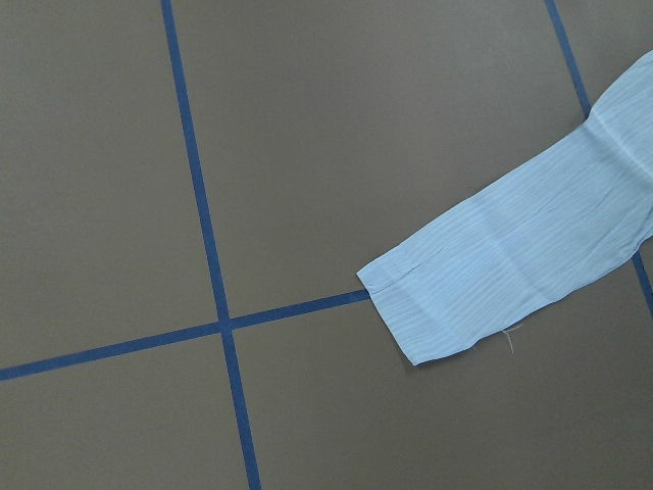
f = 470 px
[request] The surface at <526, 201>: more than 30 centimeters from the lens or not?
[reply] Yes.
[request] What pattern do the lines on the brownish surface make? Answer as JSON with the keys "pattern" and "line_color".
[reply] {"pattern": "grid of crossing lines", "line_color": "blue"}
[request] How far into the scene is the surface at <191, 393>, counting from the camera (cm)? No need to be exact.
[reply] About 42 centimeters.
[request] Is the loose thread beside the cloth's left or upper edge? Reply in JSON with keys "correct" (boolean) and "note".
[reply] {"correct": false, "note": "The loose thread is at the cloth's lower edge, not its left or upper edge."}
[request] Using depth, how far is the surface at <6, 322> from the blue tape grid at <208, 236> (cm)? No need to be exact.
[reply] Looks like 19 centimeters.
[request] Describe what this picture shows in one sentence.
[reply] A pale blue piece of fabric lies diagonally on a brownish-gray surface marked with dark blue lines, running off the right side of the picture.
